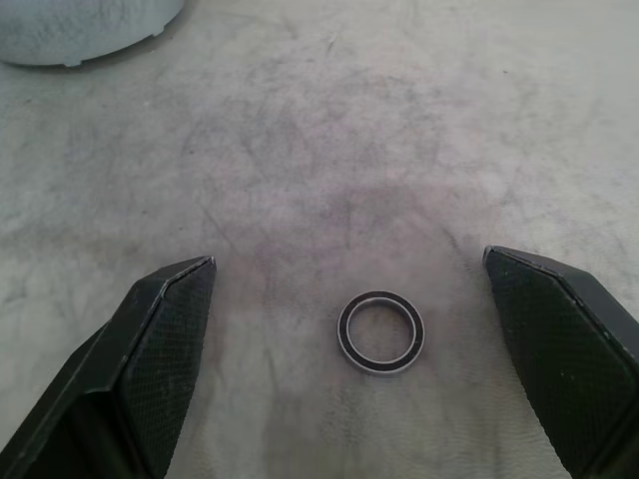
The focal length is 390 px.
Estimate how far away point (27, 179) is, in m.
0.128
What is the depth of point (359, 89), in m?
0.144
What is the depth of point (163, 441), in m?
0.068
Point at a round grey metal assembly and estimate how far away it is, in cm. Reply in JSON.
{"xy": [393, 301], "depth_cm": 9.9}
